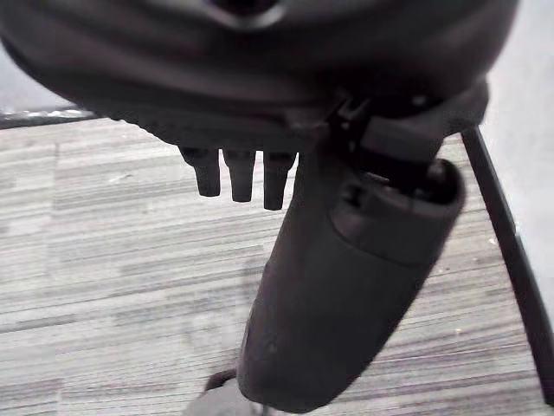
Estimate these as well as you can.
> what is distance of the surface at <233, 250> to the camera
~0.599 m
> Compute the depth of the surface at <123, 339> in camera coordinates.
~0.535 m
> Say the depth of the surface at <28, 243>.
~0.587 m
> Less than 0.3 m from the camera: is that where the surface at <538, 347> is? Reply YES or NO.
NO
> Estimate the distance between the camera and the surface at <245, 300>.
~0.567 m
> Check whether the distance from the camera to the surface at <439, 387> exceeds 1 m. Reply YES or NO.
NO
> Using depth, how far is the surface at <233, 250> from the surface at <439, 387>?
~0.528 m
